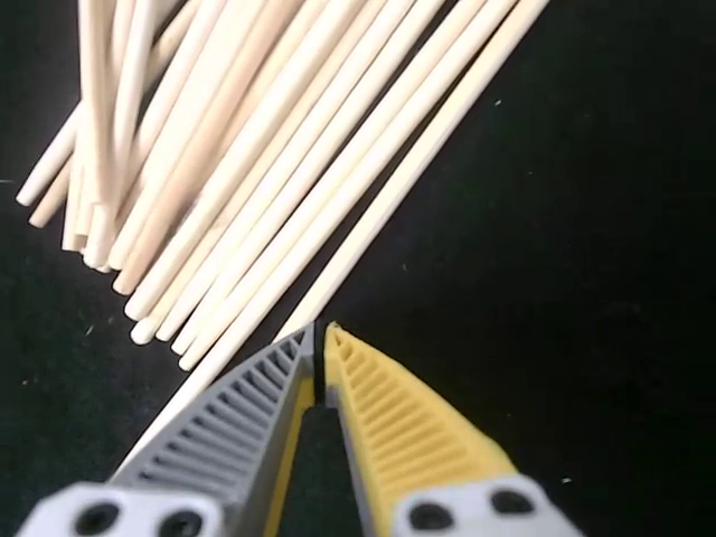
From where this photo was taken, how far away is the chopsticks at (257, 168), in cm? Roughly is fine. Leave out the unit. 14
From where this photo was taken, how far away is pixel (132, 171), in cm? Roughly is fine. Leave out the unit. 14
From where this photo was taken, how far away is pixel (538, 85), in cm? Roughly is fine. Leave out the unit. 13
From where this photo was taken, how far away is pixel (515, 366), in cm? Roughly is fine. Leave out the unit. 13
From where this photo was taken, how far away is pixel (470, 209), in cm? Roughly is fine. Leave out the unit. 13
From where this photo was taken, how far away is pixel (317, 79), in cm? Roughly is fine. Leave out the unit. 13
